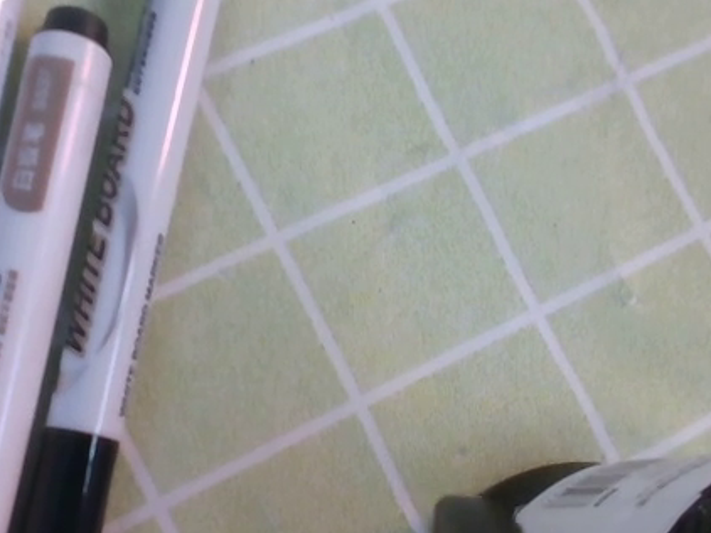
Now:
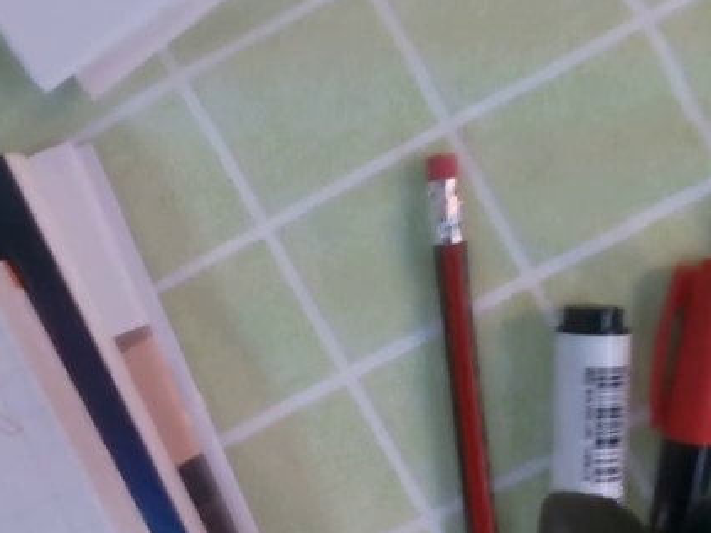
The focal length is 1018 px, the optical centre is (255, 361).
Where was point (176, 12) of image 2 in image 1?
out of view
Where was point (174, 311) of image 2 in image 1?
out of view
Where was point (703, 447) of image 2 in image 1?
out of view
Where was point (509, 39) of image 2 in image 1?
out of view
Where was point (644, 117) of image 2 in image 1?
out of view
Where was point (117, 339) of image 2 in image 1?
out of view
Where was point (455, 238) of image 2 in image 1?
out of view
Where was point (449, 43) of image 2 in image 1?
out of view
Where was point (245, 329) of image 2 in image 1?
out of view
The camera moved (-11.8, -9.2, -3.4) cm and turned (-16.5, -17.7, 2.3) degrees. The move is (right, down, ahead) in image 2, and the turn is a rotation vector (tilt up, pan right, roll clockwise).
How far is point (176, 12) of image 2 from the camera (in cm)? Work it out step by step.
Same point in image 1: out of view, so can't triangulate
Depth by eye ≈ 22.2 cm
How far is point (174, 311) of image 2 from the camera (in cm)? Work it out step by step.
Same point in image 1: out of view, so can't triangulate
Depth by eye ≈ 24.3 cm
